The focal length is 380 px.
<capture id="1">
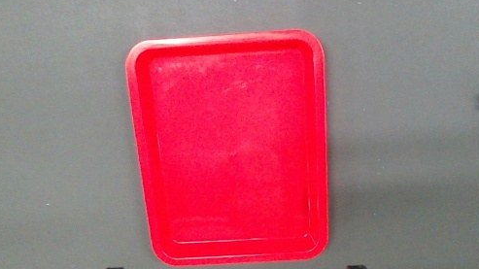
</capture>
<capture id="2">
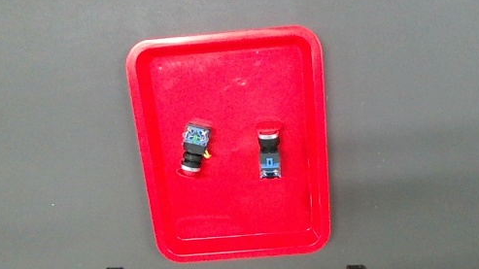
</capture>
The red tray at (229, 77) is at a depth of 53.9cm.
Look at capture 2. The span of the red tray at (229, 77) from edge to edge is 27.1cm.
